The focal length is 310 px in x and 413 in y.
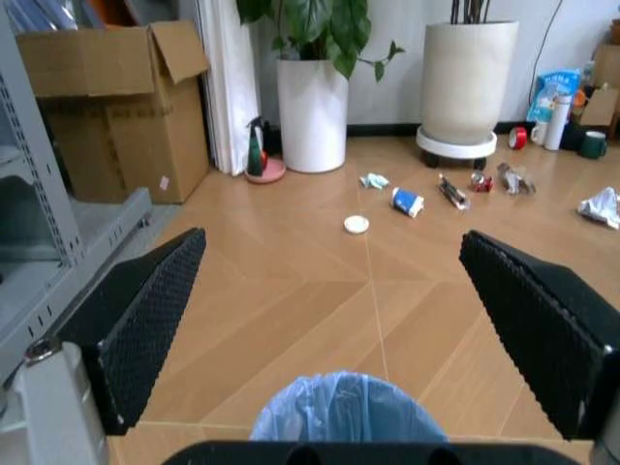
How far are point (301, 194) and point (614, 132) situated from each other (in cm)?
192.9

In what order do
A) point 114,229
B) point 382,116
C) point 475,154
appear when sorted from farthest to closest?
point 382,116
point 475,154
point 114,229

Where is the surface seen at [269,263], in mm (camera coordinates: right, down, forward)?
(-127, 75, 1012)

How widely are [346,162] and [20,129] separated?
1.299 meters

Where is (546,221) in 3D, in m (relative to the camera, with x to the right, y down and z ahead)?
(0.901, -0.031, 1.163)

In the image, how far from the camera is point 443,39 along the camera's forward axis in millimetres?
1385

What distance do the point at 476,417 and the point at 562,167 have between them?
1.418m

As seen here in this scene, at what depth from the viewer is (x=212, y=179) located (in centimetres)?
152.1

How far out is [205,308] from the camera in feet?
2.825

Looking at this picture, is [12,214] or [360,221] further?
[360,221]

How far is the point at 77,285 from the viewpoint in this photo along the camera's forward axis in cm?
84.5

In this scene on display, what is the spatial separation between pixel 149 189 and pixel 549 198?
5.561 ft

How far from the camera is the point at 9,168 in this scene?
69.7 centimetres

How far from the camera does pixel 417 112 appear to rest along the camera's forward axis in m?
1.954

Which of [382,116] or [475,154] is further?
[382,116]

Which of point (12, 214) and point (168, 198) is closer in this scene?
point (12, 214)

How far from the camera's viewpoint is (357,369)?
27.80 inches

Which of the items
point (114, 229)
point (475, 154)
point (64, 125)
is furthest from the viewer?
point (475, 154)

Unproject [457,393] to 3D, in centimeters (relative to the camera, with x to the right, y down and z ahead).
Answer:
(31.6, 25.7, 65.3)

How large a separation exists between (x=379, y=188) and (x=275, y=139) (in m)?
0.739

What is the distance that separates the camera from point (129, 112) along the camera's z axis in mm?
1189

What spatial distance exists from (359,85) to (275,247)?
1194 mm

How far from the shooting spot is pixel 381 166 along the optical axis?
1612 millimetres
